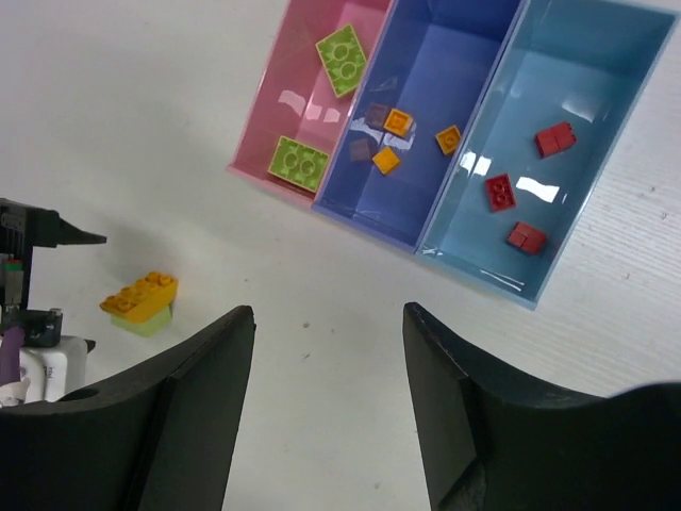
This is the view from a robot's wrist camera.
### To start with the rightmost of the two items in the image, which should the arm pick up, the yellow-orange brick at (138, 302) or the lime green brick at (344, 59)?
the lime green brick

### Supposing the image were spun a quarter turn twice, would the lime green brick at (344, 59) lie to the left or right of the yellow-orange brick at (138, 302)?
left

